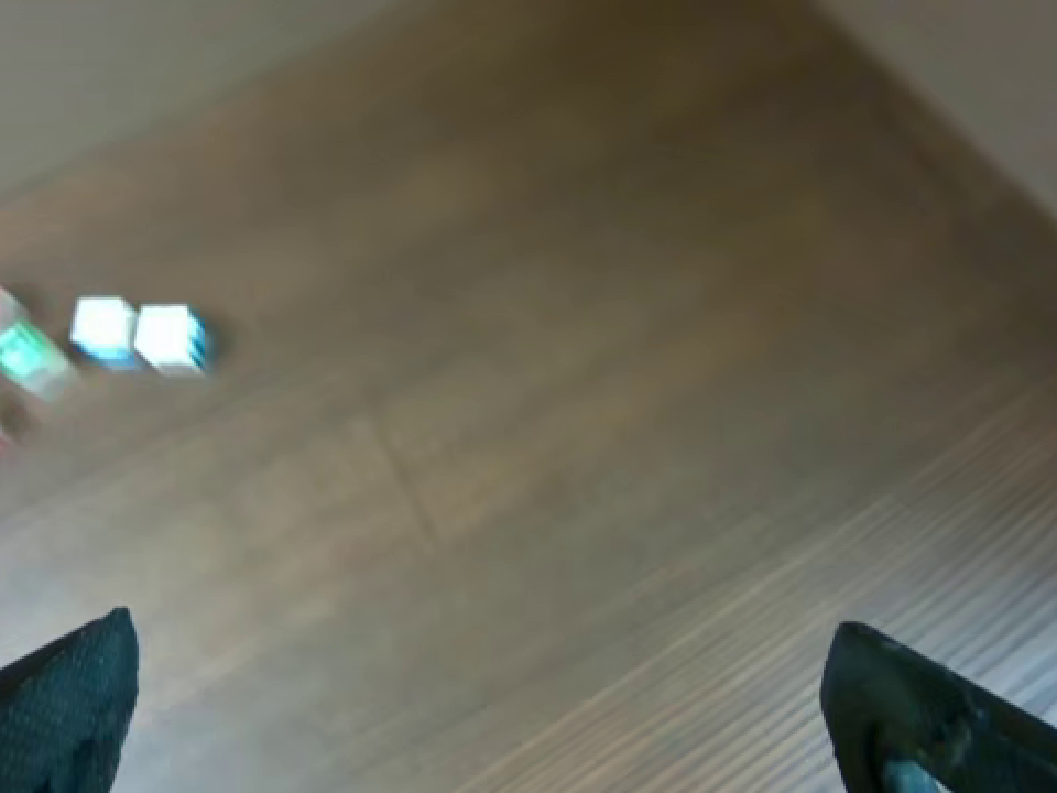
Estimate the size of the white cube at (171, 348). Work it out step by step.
Actual span ≈ 4.6 cm
Edges: (171, 305), (171, 373)
Span in the image = 373 - 305 = 68 px
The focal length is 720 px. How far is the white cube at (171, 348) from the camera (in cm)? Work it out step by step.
Distance from the camera = focal length × actual span / span in the image = 720 × 4.6 / 68 = 48.7 cm
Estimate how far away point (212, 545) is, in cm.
43.1
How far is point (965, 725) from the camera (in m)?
0.068
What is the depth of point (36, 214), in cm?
52.4
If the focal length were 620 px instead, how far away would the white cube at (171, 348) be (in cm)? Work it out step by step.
Distance from the camera = focal length × actual span / span in the image = 620 × 4.6 / 68 = 41.9 cm
